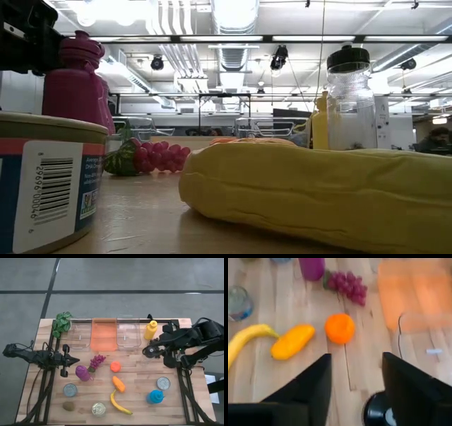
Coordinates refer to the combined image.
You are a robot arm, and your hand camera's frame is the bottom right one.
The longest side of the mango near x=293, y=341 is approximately 11.4cm.
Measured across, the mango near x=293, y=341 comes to 5.2cm.
